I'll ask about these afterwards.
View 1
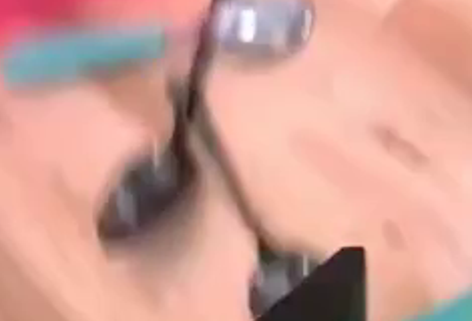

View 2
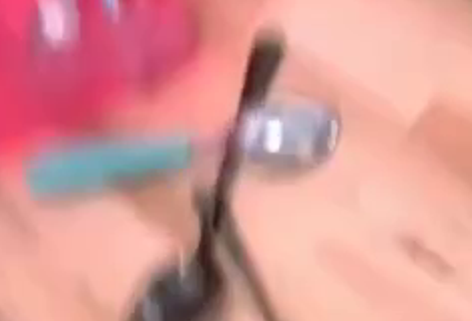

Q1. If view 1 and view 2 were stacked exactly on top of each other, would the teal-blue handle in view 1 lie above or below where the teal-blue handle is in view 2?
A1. above

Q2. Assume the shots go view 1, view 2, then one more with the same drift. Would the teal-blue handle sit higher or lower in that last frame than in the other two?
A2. lower

